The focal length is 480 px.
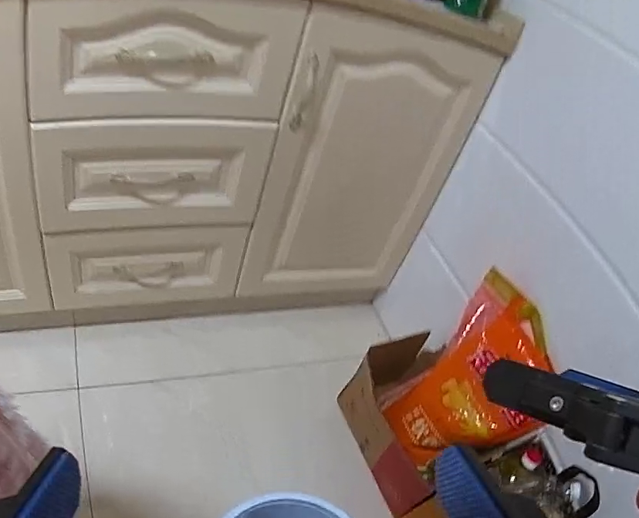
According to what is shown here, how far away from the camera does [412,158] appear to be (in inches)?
37.02

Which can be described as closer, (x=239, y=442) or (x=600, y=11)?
(x=600, y=11)

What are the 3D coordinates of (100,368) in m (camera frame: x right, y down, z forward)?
(-0.464, 0.228, 0.915)

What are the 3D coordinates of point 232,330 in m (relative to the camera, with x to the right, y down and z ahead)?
(-0.205, 0.169, 1.106)

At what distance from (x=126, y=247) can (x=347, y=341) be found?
60.4 centimetres

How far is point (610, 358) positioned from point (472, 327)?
275 millimetres

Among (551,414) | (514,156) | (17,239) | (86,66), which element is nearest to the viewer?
(551,414)

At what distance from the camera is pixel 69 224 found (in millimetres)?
756

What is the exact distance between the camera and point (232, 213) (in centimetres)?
88.8

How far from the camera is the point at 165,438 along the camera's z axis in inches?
33.64

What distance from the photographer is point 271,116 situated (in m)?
0.765

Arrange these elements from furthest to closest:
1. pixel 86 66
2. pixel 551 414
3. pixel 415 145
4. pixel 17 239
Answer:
pixel 415 145 → pixel 17 239 → pixel 86 66 → pixel 551 414

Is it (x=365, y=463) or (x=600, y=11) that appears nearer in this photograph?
(x=600, y=11)

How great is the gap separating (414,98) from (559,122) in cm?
26.8

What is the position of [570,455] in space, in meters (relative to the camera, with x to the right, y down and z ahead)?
(0.471, 0.336, 0.725)

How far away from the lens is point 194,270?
3.145ft

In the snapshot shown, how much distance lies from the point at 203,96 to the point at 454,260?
0.623m

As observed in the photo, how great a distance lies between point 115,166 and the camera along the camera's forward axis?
716mm

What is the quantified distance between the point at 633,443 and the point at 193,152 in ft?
2.446

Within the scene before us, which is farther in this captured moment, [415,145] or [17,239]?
[415,145]

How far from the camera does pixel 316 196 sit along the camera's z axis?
3.053 feet

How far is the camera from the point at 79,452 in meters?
0.768

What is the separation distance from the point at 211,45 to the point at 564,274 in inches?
26.71
